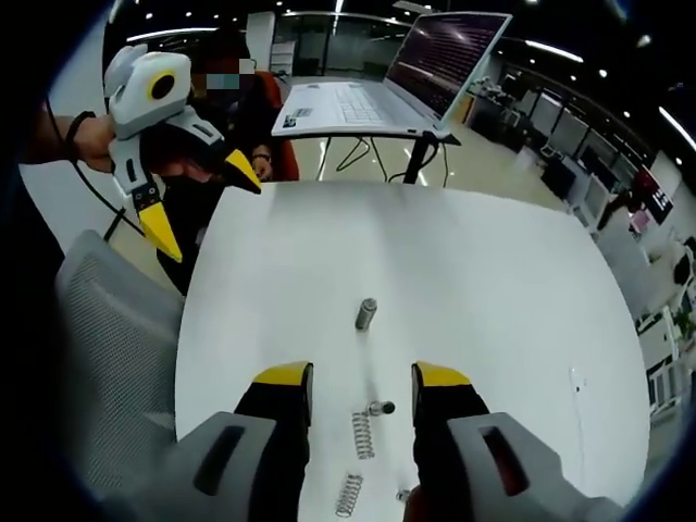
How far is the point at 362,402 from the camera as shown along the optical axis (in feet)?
0.679

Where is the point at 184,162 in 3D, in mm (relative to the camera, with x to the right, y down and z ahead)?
(-171, -102, 163)

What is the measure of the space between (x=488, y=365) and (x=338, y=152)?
7.322ft

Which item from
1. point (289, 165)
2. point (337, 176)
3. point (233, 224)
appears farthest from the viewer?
point (337, 176)

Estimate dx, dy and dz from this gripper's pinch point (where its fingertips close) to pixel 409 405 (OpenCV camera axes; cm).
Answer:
(5.2, 8.7, 8.4)

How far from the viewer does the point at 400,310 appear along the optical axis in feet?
0.917

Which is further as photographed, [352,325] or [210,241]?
[210,241]

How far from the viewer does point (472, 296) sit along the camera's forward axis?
306mm

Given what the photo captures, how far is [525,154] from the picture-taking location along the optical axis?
142.07 inches

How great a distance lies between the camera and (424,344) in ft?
0.837

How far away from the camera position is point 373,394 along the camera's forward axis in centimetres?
21.4

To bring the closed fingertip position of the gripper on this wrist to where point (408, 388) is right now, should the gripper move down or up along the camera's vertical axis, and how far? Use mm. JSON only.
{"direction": "down", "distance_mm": 72}

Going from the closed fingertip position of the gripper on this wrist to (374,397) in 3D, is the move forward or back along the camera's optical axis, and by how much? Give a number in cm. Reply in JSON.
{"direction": "forward", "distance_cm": 8.7}

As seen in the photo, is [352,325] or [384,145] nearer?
[352,325]

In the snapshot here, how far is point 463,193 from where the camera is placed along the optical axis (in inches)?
18.87

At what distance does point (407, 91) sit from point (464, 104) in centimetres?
465.7

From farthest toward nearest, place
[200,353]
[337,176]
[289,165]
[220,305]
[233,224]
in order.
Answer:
[337,176] → [289,165] → [233,224] → [220,305] → [200,353]

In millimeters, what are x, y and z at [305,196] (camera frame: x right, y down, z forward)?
(-92, -123, 387)

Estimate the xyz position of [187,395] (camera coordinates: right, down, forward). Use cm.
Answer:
(-18.9, 14.4, 17.3)

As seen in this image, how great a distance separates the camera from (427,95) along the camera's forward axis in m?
0.300

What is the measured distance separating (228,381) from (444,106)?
456 millimetres

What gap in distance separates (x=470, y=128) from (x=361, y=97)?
4.719 metres

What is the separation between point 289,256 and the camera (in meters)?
0.306

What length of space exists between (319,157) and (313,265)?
1975mm

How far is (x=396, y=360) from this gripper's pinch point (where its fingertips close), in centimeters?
12.9

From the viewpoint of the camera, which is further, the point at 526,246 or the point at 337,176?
the point at 337,176

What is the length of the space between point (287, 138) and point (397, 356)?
315 mm
